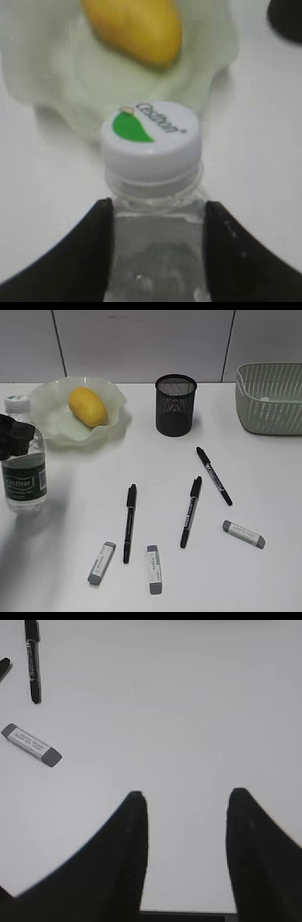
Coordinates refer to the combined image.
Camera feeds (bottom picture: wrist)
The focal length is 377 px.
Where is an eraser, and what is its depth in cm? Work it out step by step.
Location: (31, 746)
Endpoints: (4, 728), (58, 762)
Size in pixels = sqrt((58 - 4)**2 + (762 - 728)**2) = 64 px
True size ~ 6.3 cm
Distance from the camera = focal length * true size / size in pixels = 377 * 6.3 / 64 = 37.1 cm
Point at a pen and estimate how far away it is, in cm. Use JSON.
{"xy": [33, 657], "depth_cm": 42.2}
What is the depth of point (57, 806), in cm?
33.5
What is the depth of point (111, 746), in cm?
37.0
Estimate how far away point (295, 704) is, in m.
0.410
